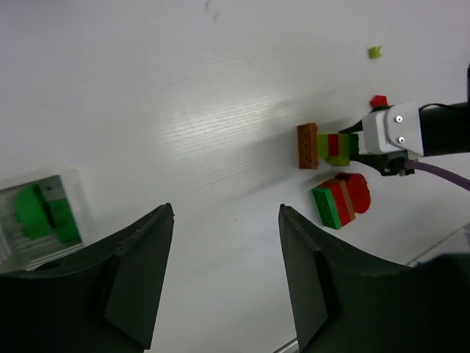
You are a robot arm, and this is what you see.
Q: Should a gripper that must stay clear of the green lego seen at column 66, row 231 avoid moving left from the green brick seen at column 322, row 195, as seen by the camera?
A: yes
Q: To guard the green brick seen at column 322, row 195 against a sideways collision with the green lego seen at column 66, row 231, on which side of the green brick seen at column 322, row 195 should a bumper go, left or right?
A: left
